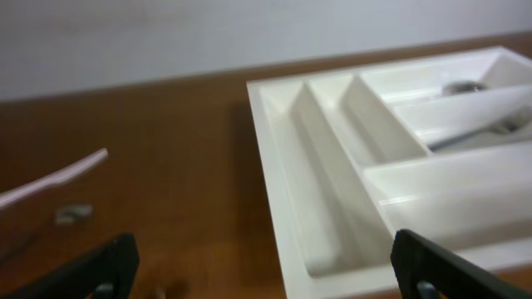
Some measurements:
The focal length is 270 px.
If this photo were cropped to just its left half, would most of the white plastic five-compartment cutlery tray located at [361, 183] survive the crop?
No.

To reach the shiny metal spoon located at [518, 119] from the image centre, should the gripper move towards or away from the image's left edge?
Away from.

